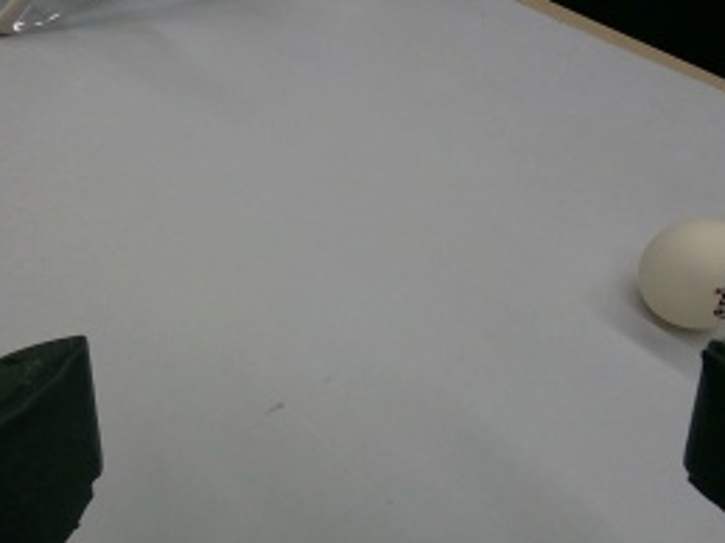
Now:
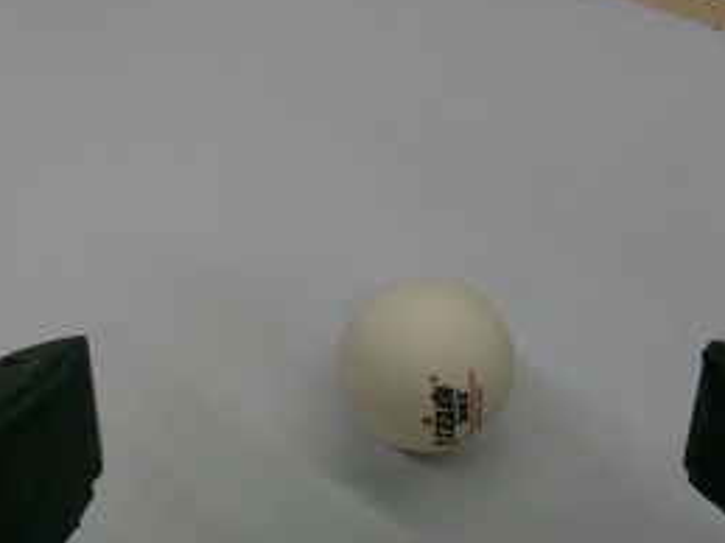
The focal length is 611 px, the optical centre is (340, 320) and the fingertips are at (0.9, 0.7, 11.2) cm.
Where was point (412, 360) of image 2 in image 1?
[708, 258]
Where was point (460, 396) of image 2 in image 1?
out of view
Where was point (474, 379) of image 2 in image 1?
out of view
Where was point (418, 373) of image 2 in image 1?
[715, 262]
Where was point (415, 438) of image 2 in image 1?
[695, 311]
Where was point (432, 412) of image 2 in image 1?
[723, 285]
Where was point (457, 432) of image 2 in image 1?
out of view
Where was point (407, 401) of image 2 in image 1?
[704, 278]
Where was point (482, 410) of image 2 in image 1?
out of view
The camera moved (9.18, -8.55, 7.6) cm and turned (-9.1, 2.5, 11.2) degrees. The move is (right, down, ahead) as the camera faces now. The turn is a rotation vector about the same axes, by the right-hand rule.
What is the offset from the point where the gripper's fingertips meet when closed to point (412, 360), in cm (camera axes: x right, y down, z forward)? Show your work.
Match in image 1: (708, 258)
Lens distortion: small
Without the rotation = (708, 258) rotated by (9.1, -2.5, -11.2) degrees = (657, 91)
Disparity in y = 91 − 360 = -269 px
Pixels from centre = 91 − 320 = -229 px
Depth = (focal length × move down − pixels from centre × move ahead) / disparity = (611 × (-8.55) − (-229) × 7.6) / (-269) = (-5224.05 − (-1740.4)) / (-269) = -3483.65 / (-269) = 13.0 cm
Right of the camera = (x − centre x) × depth / focal length = (412 − 340) × 13.0 / 611 = 1.5 cm
Down from the camera = (y − centre y) × depth / focal length = (360 − 320) × 13.0 / 611 = 0.9 cm
Offset = (right, down, depth) − fingertips = (1.5, 0.9, 13.0) − (0.9, 0.7, 11.2) = (0.6, 0.2, 1.8) cm
Between the fingers? no
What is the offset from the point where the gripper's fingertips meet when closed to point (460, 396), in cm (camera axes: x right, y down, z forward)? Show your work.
Match in image 1: out of view, so can't triangulate
Depth by eye ≈ 12.3 cm
Right of the camera = (x − centre x) × depth / focal length = (460 − 340) × 12.3 / 611 = 2.4 cm
Down from the camera = (y − centre y) × depth / focal length = (396 − 320) × 12.3 / 611 = 1.5 cm
Offset = (right, down, depth) − fingertips = (2.4, 1.5, 12.3) − (0.9, 0.7, 11.2) = (1.5, 0.8, 1.1) cm
Between the fingers? maybe
